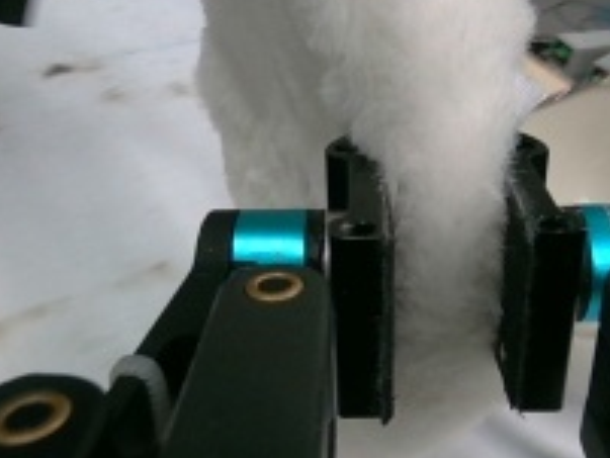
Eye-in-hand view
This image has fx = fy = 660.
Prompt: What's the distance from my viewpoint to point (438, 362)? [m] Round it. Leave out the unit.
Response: 0.11

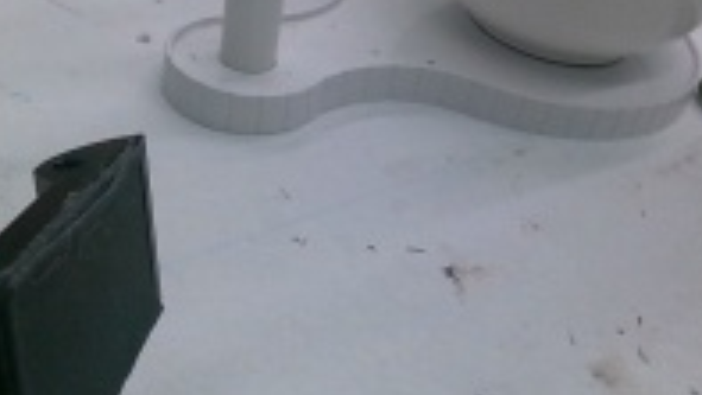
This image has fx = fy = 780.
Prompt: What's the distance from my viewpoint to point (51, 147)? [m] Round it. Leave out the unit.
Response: 0.25

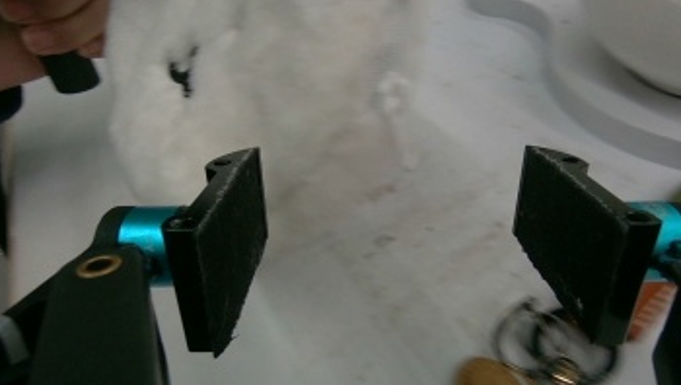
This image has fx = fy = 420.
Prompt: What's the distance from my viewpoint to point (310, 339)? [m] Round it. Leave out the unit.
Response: 0.17

